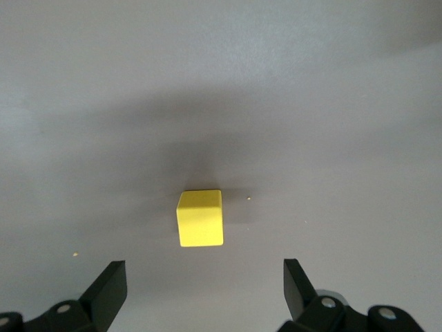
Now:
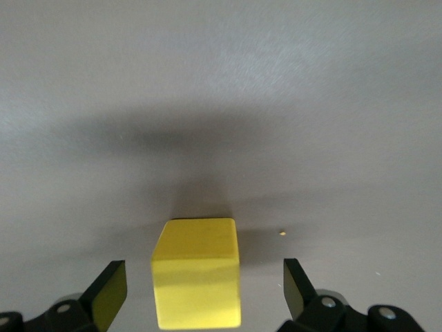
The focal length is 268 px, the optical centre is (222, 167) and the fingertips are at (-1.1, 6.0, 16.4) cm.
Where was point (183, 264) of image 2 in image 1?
[193, 211]
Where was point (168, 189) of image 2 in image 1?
[182, 166]
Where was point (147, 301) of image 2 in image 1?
[171, 239]
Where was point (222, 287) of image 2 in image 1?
[213, 223]
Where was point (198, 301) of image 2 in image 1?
[201, 230]
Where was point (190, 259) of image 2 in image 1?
[197, 208]
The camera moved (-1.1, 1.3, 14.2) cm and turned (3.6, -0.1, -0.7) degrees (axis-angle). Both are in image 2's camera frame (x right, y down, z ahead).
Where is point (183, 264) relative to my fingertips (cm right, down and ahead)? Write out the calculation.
Match in image 1: (193, 211)
Lens distortion: small
Without the rotation = (193, 211) rotated by (-3.6, 0.1, 0.7) degrees = (192, 228)
Parallax in y = 228 - 264 = -36 px
Pixels from centre = 228 - 167 = 61 px
Depth = (focal length · move down - pixels from centre · move ahead) / parallax = (268 · 1.3 - 61 · 14.2) / (-36) = (348.4 - 866.2) / (-36) = -517.8 / (-36) = 14.4 cm
Right of the camera = (x - centre x) · depth / focal length = (183 - 222) · 14.4 / 268 = -2.1 cm
Down from the camera = (y - centre y) · depth / focal length = (264 - 167) · 14.4 / 268 = 5.2 cm
From the fingertips = (right, down, depth) - fingertips = (-2.1, 5.2, 14.4) - (-1.1, 6.0, 16.4) = (-1.0, -0.8, -2.0) cm
If I closed now, would that point be between the fingertips? yes
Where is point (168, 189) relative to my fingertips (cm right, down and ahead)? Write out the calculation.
Match in image 1: (182, 166)
Lens distortion: small
Without the rotation = (182, 166) rotated by (-3.6, 0.1, 0.7) degrees = (182, 182)
Parallax in x = 182 - 168 = 14 px
Pixels from centre = 182 - 222 = -40 px
Depth = (focal length · move right - pixels from centre · move ahead) / parallax = (268 · (-1.1) - (-40) · 14.2) / 14 = (-294.8 - (-568)) / 14 = 273.2 / 14 = 19.5 cm
Right of the camera = (x - centre x) · depth / focal length = (168 - 222) · 19.5 / 268 = -3.9 cm
Down from the camera = (y - centre y) · depth / focal length = (189 - 167) · 19.5 / 268 = 1.6 cm
From the fingertips = (right, down, depth) - fingertips = (-3.9, 1.6, 19.5) - (-1.1, 6.0, 16.4) = (-2.8, -4.4, 3.1) cm
If I closed now, would that point be between the fingertips? no
